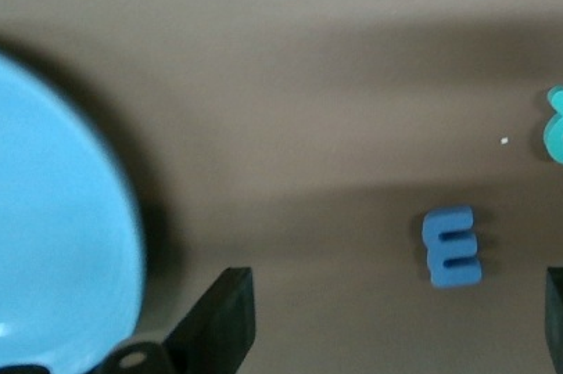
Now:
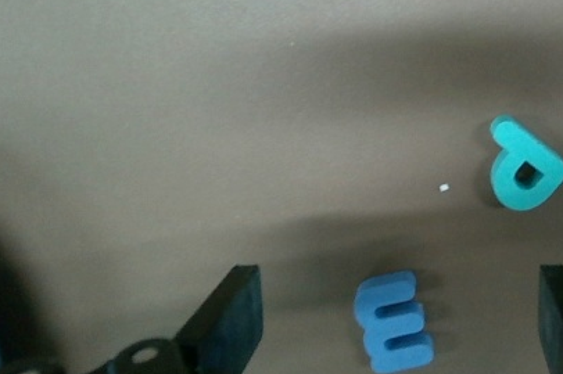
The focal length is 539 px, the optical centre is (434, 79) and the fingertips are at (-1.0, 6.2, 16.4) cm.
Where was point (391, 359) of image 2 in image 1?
[447, 276]
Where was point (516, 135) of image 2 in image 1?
out of view
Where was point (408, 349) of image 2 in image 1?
[461, 269]
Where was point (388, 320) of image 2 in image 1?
[448, 244]
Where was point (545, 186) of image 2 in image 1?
out of view
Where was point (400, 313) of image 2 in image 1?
[458, 240]
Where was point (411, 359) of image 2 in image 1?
[463, 277]
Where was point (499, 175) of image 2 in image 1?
[552, 134]
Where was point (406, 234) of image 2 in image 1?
[469, 177]
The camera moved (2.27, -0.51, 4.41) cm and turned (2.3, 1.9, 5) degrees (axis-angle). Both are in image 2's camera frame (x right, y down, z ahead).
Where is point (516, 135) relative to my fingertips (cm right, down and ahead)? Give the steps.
Match in image 1: out of view, so can't triangulate
Depth by eye ≈ 18.7 cm
Right of the camera = (x - centre x) * depth / focal length = (516 - 434) * 18.7 / 539 = 2.8 cm
Down from the camera = (y - centre y) * depth / focal length = (135 - 79) * 18.7 / 539 = 1.9 cm
From the fingertips = (right, down, depth) - fingertips = (2.8, 1.9, 18.7) - (-1.0, 6.2, 16.4) = (3.8, -4.3, 2.3) cm
If I closed now, would that point be between the fingertips? no
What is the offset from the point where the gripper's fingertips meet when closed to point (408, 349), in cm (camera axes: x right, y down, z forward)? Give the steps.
Match in image 1: (461, 269)
Lens distortion: small
Without the rotation = (461, 269) rotated by (-2.3, -1.9, -5) degrees = (461, 291)
Disparity in y = 291 - 349 = -58 px
Pixels from centre = 291 - 79 = 212 px
Depth = (focal length * move down - pixels from centre * move ahead) / disparity = (539 * (-0.51) - 212 * 4.41) / (-58) = (-274.89 - 934.92) / (-58) = -1209.81 / (-58) = 20.9 cm
Right of the camera = (x - centre x) * depth / focal length = (408 - 434) * 20.9 / 539 = -1.0 cm
Down from the camera = (y - centre y) * depth / focal length = (349 - 79) * 20.9 / 539 = 10.5 cm
From the fingertips = (right, down, depth) - fingertips = (-1.0, 10.5, 20.9) - (-1.0, 6.2, 16.4) = (0.0, 4.3, 4.5) cm
If I closed now, would that point be between the fingertips? no
